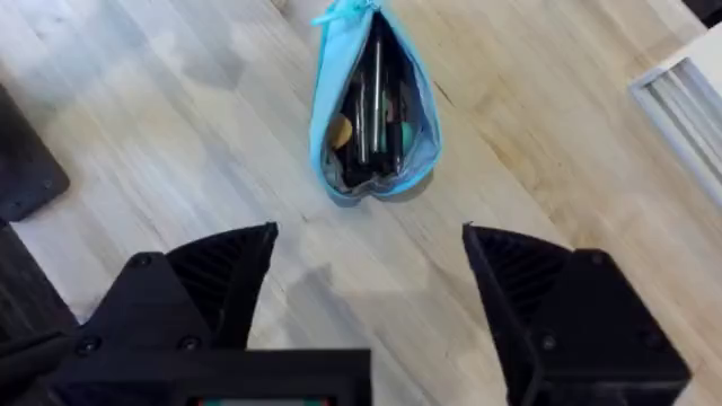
<question>I'd like the distance from the camera to pixel x=372, y=120. Give it in cm.</question>
<answer>42.3 cm</answer>
<question>What distance separates pixel x=313, y=320 from the camera (cm)?</question>
<answer>42.6 cm</answer>
<question>How far apart are pixel x=508, y=187 and pixel x=274, y=132 in real space, point to point (cm)?</question>
<answer>26.5 cm</answer>
<question>Estimate how far from the lens pixel x=274, y=132 is. Give it in cm.</question>
<answer>45.1 cm</answer>
<question>Distance between pixel x=141, y=38 and pixel x=372, y=120 please
Give it in cm.</question>
<answer>27.5 cm</answer>
